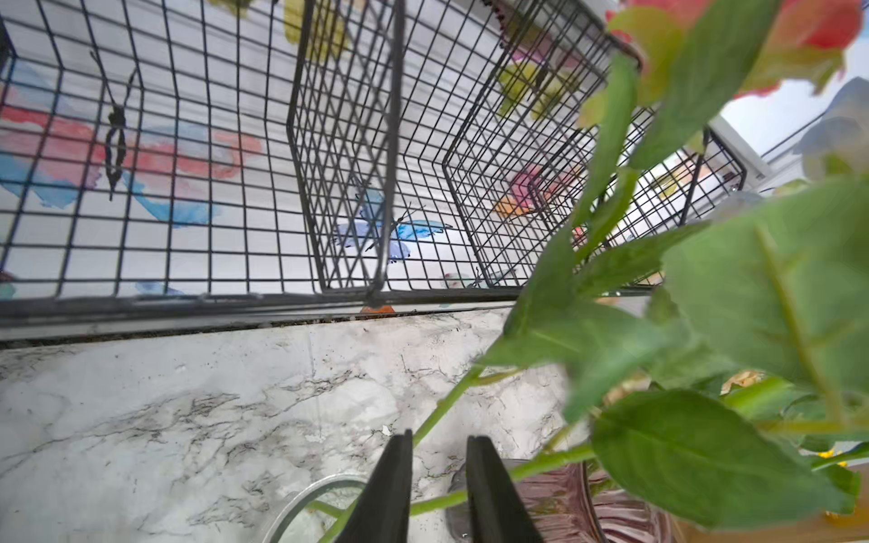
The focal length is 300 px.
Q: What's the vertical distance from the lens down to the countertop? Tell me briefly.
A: The camera is at 39.0 cm.
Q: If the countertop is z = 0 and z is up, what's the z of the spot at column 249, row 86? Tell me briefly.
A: It's 25.6 cm up.
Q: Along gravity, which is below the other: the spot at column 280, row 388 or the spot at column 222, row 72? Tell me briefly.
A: It's the spot at column 280, row 388.
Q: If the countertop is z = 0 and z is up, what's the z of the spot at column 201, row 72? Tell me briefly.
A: Its height is 25.5 cm.
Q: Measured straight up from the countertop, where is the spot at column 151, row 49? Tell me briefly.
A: It's 26.0 cm up.
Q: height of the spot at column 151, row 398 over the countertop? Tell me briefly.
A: Its height is 0.0 cm.
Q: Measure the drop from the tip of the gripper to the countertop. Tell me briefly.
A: The drop is 29.7 cm.
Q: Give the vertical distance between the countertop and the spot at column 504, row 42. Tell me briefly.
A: It's 34.6 cm up.
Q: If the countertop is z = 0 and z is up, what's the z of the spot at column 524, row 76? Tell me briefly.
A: Its height is 33.6 cm.
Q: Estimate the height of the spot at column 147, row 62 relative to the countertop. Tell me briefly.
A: Its height is 25.2 cm.
